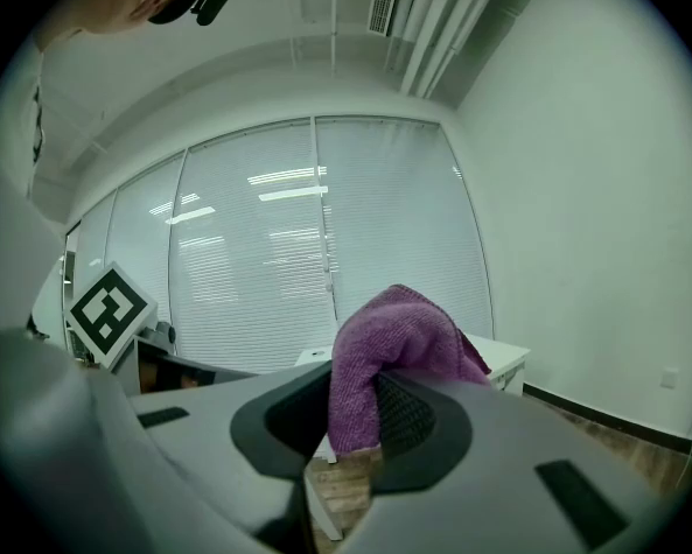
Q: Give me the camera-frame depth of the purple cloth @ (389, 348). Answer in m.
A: 0.092 m
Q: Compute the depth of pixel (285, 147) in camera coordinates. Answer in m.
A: 1.036 m
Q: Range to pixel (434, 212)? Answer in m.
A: 1.074 m
